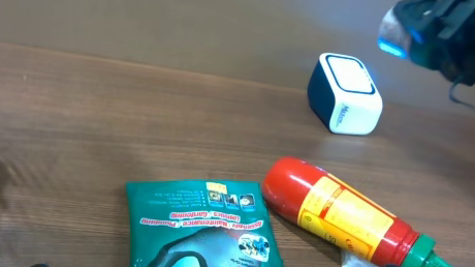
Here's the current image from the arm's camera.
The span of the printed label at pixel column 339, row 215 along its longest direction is 0.072 m.
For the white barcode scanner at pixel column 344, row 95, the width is 0.117 m.
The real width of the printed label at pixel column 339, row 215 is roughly 0.051 m.
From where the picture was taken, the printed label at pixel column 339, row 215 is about 0.297 m away.
